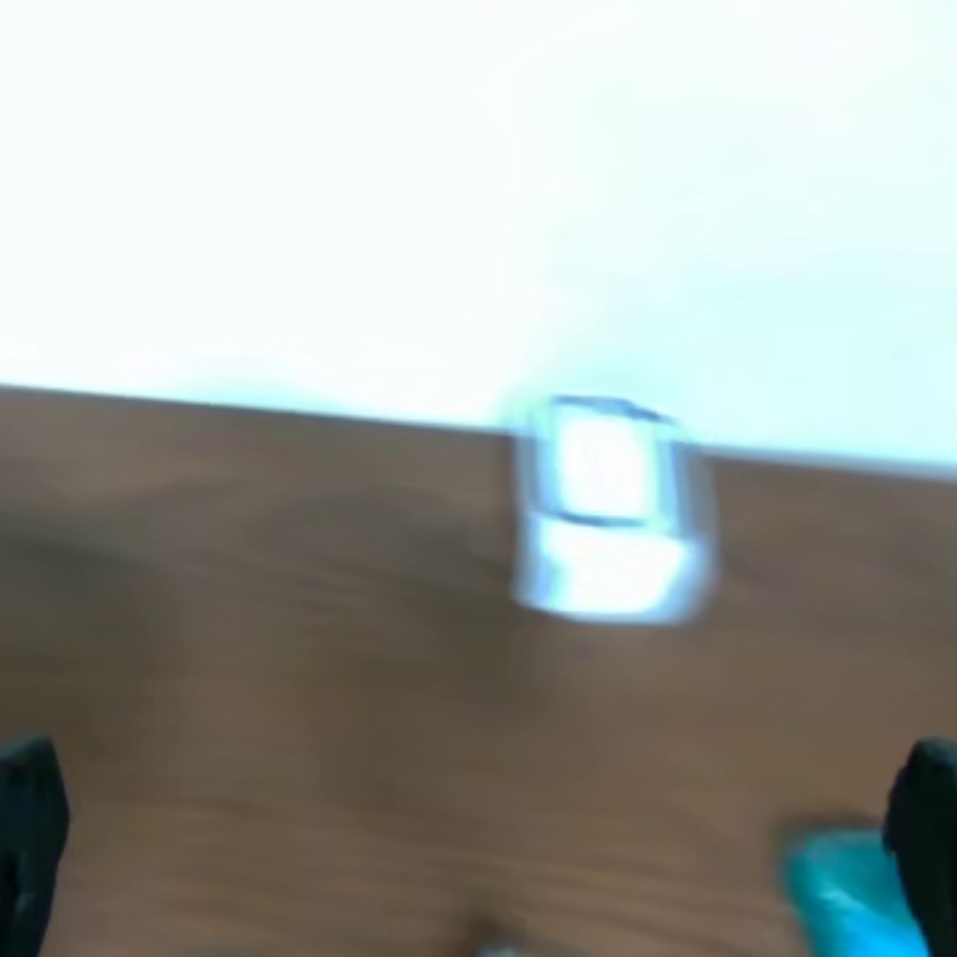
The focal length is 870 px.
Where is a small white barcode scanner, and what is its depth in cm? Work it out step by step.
Location: (615, 495)
Opposite edges: (612, 620), (617, 399)
Apparent span = √((617 − 612)² + (620 − 399)²) = 221 px
Real span ≈ 13.8 cm
Distance = focal length × real span ÷ apparent span = 870 × 13.8 ÷ 221 = 54.3 cm
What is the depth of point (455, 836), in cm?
44.4
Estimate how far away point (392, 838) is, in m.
0.438
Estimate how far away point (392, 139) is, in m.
0.462
